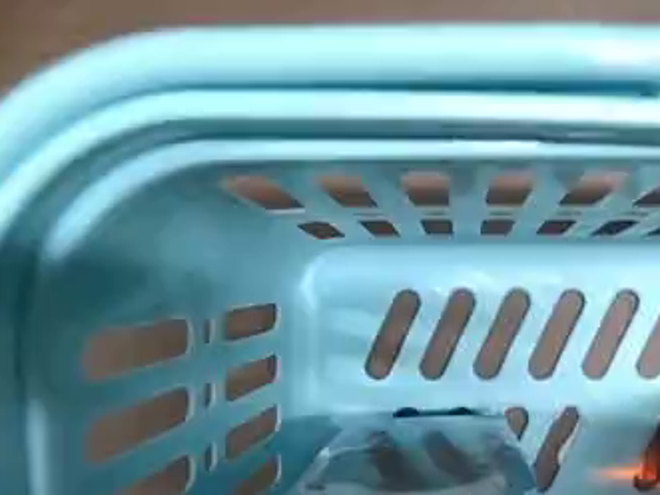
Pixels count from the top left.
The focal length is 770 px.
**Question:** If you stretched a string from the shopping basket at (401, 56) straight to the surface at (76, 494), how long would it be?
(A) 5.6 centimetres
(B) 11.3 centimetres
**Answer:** (B) 11.3 centimetres

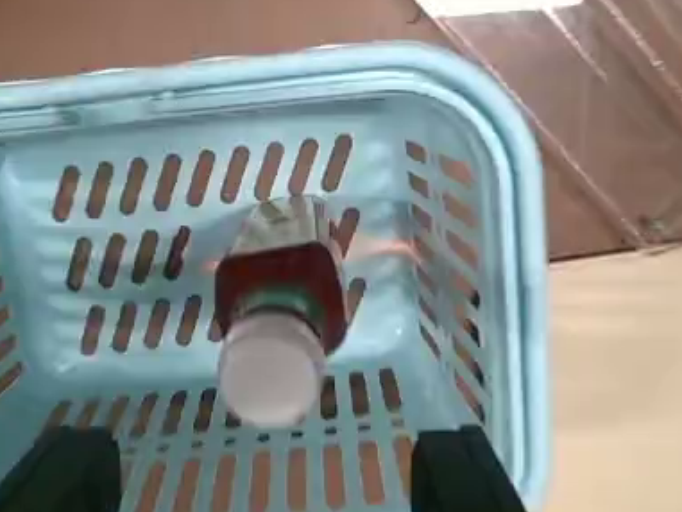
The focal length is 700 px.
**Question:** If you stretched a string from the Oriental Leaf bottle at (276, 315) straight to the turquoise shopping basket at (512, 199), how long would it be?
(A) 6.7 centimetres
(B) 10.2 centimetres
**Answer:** (B) 10.2 centimetres

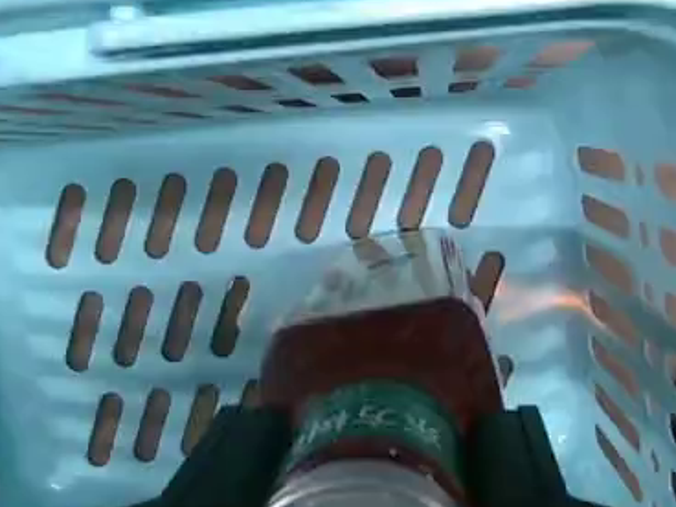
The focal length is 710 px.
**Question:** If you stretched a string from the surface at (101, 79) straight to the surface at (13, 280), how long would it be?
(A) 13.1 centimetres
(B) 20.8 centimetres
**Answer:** (B) 20.8 centimetres

